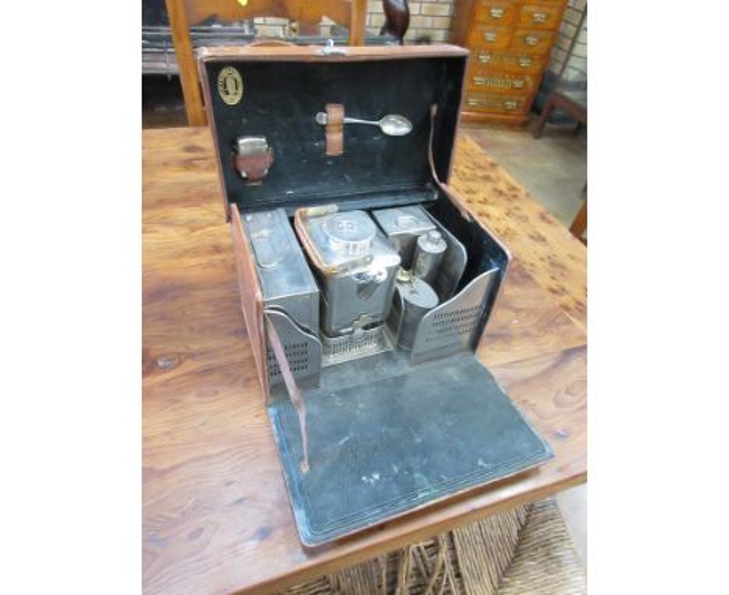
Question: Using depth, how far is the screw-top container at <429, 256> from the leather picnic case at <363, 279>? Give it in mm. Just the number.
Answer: 99

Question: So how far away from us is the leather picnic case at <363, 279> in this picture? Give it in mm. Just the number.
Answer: 526

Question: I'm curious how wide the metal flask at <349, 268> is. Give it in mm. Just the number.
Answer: 82

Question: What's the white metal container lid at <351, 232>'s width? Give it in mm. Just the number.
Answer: 53

